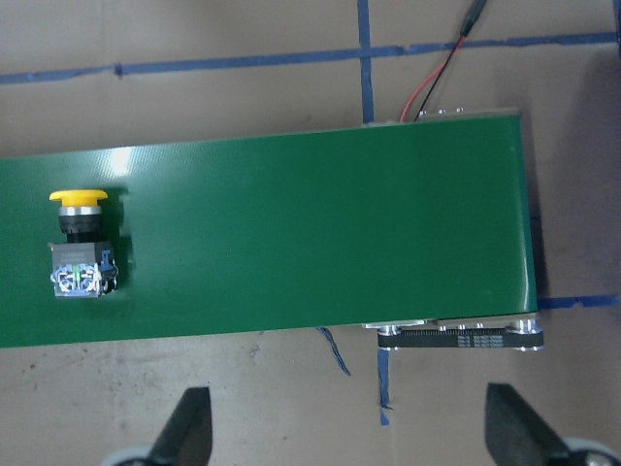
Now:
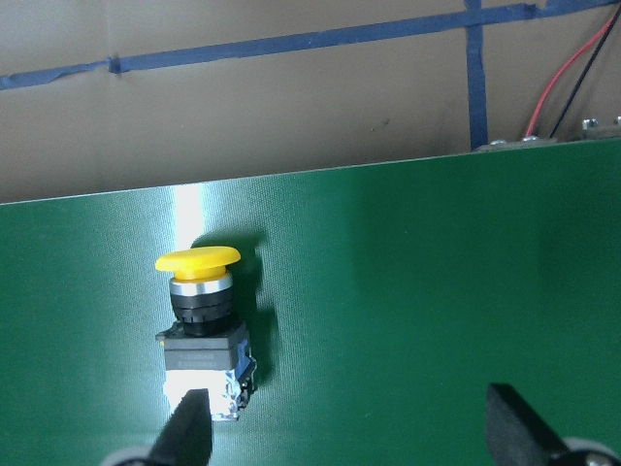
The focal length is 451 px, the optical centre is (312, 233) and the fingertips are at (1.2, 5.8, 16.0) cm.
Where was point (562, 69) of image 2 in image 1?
[419, 87]
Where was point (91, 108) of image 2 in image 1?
[97, 98]
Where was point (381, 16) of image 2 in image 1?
[306, 47]
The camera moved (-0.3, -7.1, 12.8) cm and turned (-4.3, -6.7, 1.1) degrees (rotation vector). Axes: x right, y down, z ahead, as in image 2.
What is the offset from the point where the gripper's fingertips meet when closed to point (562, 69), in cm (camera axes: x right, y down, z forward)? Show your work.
In image 1: (419, 87)
Lens distortion: small
With the camera's turn undone = (419, 87) rotated by (4.3, 6.7, -1.1) degrees = (477, 40)
Parallax in x = 477 - 562 = -85 px
Pixels from centre = 477 - 312 = 165 px
Depth = (focal length * move right - pixels from centre * move ahead) / parallax = (451 * (-0.3) - 165 * 12.8) / (-85) = (-135.3 - 2112) / (-85) = -2247.3 / (-85) = 26.4 cm
Right of the camera = (x - centre x) * depth / focal length = (562 - 312) * 26.4 / 451 = 14.6 cm
Down from the camera = (y - centre y) * depth / focal length = (69 - 233) * 26.4 / 451 = -9.6 cm
From the fingertips = (right, down, depth) - fingertips = (14.6, -9.6, 26.4) - (1.2, 5.8, 16.0) = (13.4, -15.4, 10.4) cm
Between the fingers? no
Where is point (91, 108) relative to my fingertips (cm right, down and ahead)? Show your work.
In image 1: (97, 98)
Lens distortion: small
With the camera's turn undone = (97, 98) rotated by (4.3, 6.7, -1.1) degrees = (151, 71)
Parallax in x = 151 - 91 = 60 px
Pixels from centre = 151 - 312 = -161 px
Depth = (focal length * move right - pixels from centre * move ahead) / parallax = (451 * (-0.3) - (-161) * 12.8) / 60 = (-135.3 - (-2060.8)) / 60 = 1925.5 / 60 = 32.1 cm
Right of the camera = (x - centre x) * depth / focal length = (91 - 312) * 32.1 / 451 = -15.7 cm
Down from the camera = (y - centre y) * depth / focal length = (108 - 233) * 32.1 / 451 = -8.9 cm
From the fingertips = (right, down, depth) - fingertips = (-15.7, -8.9, 32.1) - (1.2, 5.8, 16.0) = (-16.9, -14.7, 16.1) cm
Between the fingers? no
